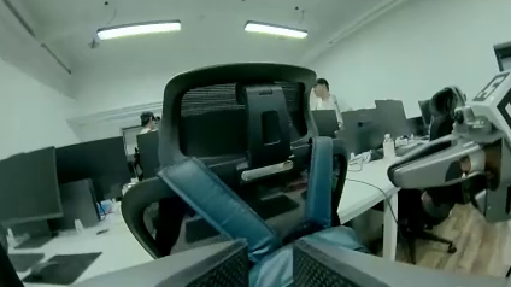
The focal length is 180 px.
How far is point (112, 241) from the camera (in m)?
0.525
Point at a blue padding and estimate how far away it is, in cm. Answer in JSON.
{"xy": [189, 177], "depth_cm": 25.6}
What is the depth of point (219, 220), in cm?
26.0
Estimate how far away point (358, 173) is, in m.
0.967
